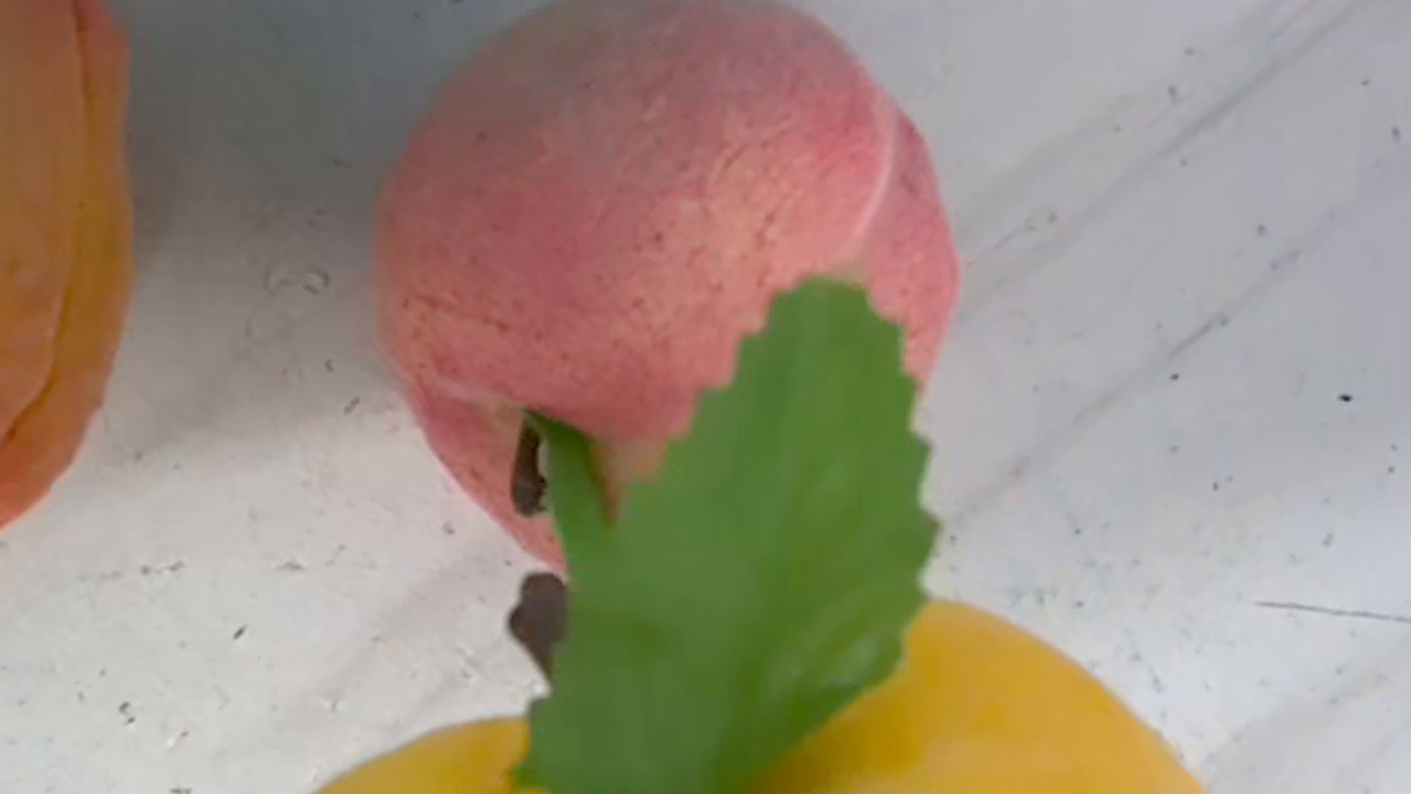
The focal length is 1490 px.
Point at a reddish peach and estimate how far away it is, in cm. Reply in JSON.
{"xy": [658, 157], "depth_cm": 16.0}
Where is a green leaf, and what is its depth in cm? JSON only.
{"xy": [746, 581], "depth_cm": 7.9}
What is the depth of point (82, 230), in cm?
15.8
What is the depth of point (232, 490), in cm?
21.0
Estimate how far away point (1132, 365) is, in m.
0.273
